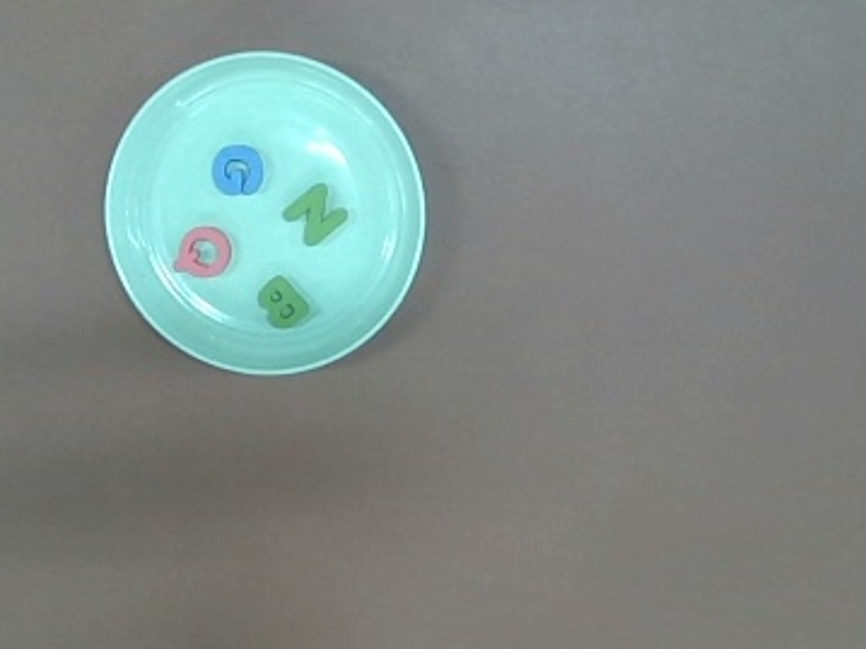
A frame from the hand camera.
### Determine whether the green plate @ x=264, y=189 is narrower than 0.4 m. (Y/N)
Y

